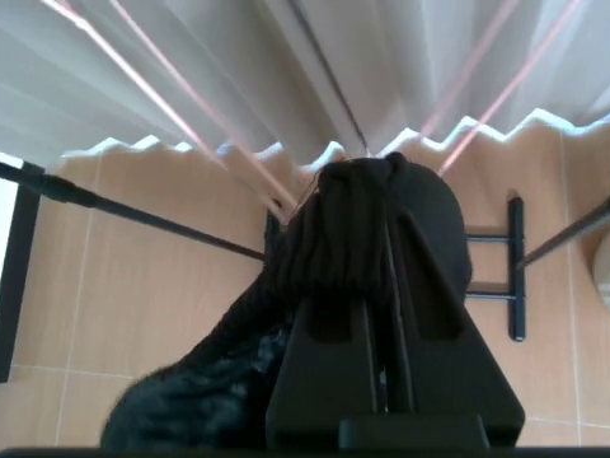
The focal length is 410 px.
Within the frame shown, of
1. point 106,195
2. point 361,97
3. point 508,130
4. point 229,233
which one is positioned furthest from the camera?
point 106,195

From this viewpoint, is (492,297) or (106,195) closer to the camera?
(492,297)

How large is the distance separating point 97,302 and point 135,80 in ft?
2.927

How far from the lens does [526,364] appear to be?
3.542ft

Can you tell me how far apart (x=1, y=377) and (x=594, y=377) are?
1977 mm

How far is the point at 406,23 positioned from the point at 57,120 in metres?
1.204

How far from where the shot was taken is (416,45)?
0.807 metres

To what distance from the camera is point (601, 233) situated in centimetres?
107.9

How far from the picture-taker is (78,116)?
138.1cm

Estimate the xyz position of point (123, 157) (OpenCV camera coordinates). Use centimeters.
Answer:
(-71.5, -28.5, 169.6)

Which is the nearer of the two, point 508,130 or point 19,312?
point 508,130

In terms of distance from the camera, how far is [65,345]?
5.206 feet

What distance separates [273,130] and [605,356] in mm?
1073

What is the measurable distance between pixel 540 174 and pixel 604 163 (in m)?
0.172

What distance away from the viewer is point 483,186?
1214 millimetres

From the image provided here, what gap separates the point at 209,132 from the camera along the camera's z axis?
1362 mm

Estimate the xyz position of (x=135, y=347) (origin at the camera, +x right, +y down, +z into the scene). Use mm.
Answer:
(-590, 416, 1491)

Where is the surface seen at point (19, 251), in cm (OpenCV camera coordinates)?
(-109.0, 8.5, 166.2)

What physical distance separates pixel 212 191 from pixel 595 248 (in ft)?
4.039

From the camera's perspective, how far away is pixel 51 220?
1.739m

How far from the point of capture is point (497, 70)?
90.5 cm

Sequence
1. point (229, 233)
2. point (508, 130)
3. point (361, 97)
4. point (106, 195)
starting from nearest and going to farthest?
point (361, 97) → point (508, 130) → point (229, 233) → point (106, 195)

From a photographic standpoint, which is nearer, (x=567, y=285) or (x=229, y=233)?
(x=567, y=285)
